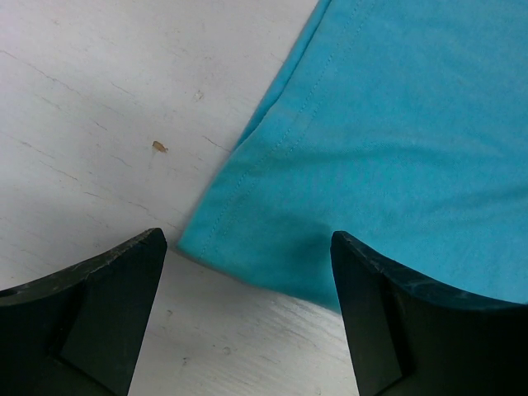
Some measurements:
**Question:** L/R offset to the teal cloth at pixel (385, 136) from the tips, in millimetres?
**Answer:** Right by 66 mm.

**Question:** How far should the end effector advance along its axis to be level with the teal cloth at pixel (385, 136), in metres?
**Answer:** Roughly 0.040 m.

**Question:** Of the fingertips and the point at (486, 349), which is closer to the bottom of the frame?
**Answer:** The point at (486, 349).

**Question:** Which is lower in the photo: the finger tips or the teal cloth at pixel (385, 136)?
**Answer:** The finger tips.

